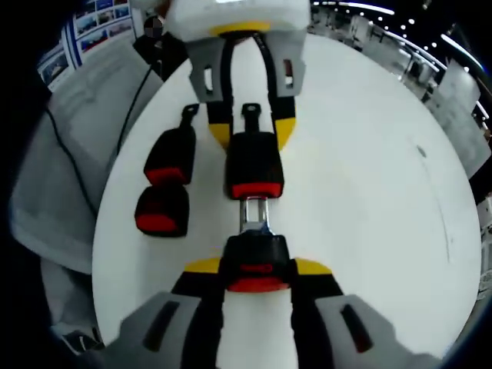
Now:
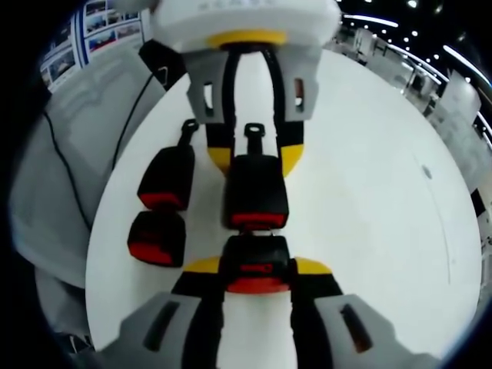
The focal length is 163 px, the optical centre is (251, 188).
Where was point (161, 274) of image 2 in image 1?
[166, 247]
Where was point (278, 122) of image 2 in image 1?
[272, 99]
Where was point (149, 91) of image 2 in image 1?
[148, 82]
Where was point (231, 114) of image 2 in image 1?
[228, 94]
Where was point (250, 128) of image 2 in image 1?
[247, 108]
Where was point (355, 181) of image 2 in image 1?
[349, 157]
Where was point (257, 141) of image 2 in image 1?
[254, 120]
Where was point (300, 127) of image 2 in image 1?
[291, 102]
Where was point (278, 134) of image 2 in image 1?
[273, 111]
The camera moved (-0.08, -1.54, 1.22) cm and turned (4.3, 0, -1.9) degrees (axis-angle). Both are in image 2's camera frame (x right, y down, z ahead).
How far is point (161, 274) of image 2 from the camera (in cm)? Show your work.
In image 1: (166, 247)
Lens distortion: too large to triangulate
Depth by eye: about 12.1 cm
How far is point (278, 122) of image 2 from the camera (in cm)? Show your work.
In image 1: (272, 99)
Lens distortion: too large to triangulate
Depth by eye: about 11.9 cm
